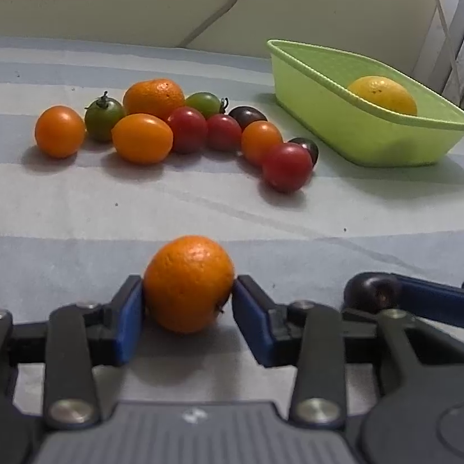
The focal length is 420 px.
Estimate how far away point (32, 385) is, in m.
0.127
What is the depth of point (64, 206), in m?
0.207
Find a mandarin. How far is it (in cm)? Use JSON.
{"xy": [188, 284], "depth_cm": 13.6}
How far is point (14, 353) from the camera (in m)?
0.089
